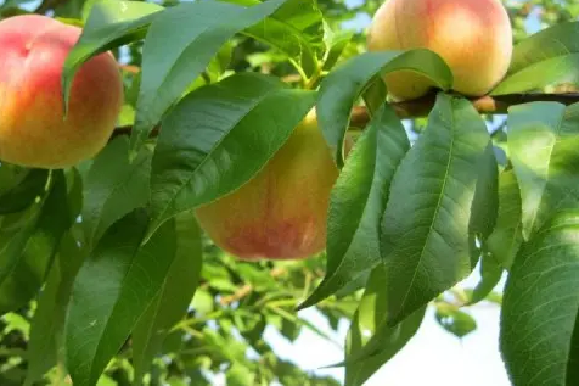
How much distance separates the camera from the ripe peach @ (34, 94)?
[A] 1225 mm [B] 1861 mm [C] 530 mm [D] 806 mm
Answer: C
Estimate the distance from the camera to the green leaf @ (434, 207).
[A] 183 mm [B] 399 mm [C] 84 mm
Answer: B
